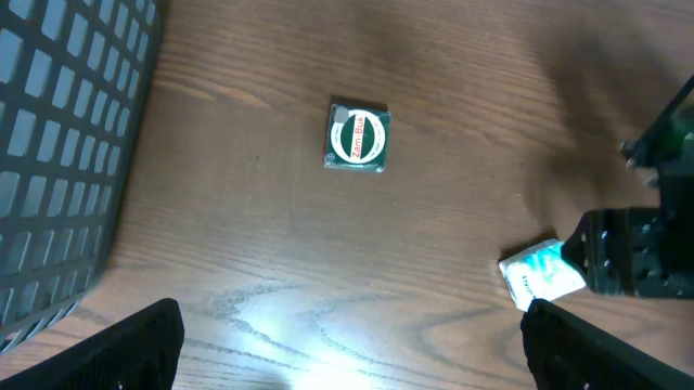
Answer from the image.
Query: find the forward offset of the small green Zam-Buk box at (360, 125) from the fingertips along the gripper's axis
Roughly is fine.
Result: Approx. 29 cm.
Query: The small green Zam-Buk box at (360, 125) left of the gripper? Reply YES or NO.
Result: NO.
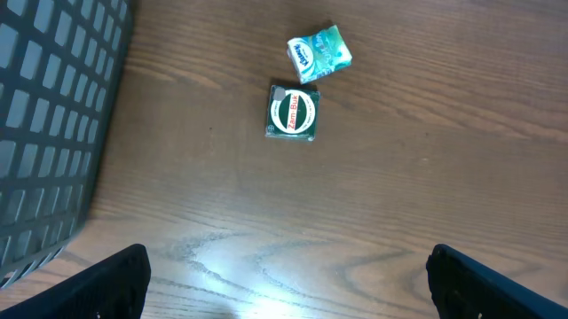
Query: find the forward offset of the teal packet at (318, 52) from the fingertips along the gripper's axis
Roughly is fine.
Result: Approx. 31 cm.
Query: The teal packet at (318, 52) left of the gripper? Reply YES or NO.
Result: NO.
